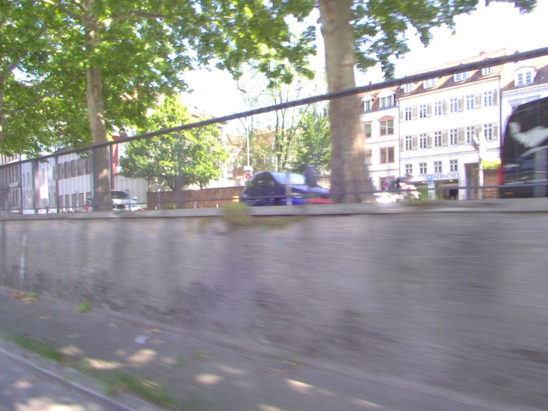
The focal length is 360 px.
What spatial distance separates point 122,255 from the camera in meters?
5.05

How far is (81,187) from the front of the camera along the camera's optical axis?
6036mm

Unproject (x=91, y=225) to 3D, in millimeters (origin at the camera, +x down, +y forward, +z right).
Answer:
(287, 5553, -2695)

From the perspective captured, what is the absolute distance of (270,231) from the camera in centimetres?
357

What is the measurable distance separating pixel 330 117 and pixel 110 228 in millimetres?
3618

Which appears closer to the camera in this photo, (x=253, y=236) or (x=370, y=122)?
(x=370, y=122)

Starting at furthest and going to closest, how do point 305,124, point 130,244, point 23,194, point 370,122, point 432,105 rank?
point 23,194
point 130,244
point 305,124
point 370,122
point 432,105

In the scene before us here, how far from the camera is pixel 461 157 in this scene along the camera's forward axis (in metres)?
38.8

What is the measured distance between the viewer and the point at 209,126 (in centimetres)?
423

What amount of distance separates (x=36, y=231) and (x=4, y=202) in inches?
77.1

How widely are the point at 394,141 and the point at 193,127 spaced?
43.4 meters

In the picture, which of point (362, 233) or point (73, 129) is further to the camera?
point (73, 129)

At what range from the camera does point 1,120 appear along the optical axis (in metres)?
18.8

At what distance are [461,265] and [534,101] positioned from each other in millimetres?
1235

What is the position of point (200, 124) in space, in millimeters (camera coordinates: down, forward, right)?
(-923, 4366, -857)

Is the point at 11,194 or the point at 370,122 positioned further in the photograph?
the point at 11,194

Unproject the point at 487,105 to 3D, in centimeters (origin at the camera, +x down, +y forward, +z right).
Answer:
(-70, 251, 154)

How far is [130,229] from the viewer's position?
4975 millimetres

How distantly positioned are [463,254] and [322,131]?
1.63m

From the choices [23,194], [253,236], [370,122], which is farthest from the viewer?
[23,194]

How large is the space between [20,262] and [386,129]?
712 centimetres

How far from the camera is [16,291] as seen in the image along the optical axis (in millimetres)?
6923

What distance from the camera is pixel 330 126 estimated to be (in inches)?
130
